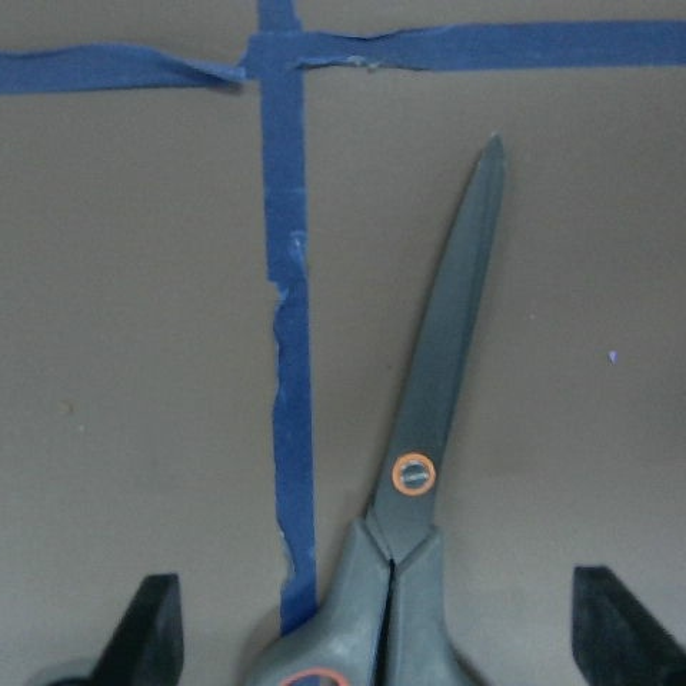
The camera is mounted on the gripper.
To aim at the scissors at (379, 632), where should the TCP go, across and up or down? In millimetres, please. 2 millimetres right, 17 millimetres down
What is the depth value of the scissors at (379, 632)? In millimetres, please. 170 millimetres
